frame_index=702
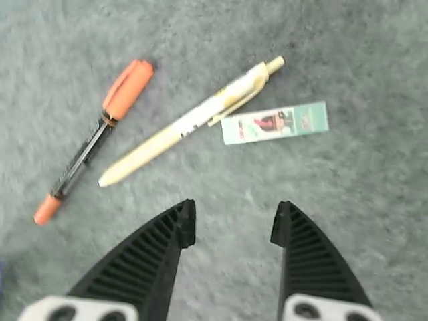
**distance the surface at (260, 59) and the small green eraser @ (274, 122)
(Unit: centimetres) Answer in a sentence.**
The 3D distance between the surface at (260, 59) and the small green eraser @ (274, 122) comes to 4.3 cm.

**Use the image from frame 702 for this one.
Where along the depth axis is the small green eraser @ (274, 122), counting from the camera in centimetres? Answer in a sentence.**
The camera depth at the small green eraser @ (274, 122) is 17.3 cm.

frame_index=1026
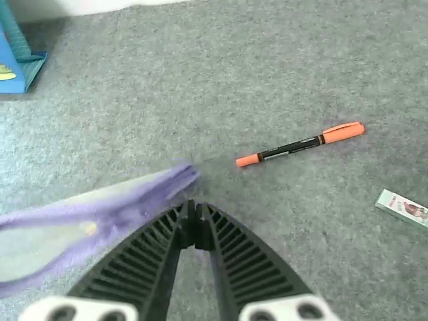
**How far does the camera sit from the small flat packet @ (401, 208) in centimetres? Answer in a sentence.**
The small flat packet @ (401, 208) has a depth from the camera of 29.0 cm.

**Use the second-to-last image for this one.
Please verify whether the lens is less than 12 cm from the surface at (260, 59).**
no

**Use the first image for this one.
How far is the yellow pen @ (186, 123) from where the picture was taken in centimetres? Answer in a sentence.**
The yellow pen @ (186, 123) sits 19.0 cm from the camera.

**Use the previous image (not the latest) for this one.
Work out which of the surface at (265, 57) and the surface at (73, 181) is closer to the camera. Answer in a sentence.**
Of the surface at (265, 57) and the surface at (73, 181), the lower depth value goes to the surface at (265, 57).

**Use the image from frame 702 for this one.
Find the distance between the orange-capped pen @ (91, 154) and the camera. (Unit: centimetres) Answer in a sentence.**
From where the picture was taken, the orange-capped pen @ (91, 154) is about 20.9 cm away.

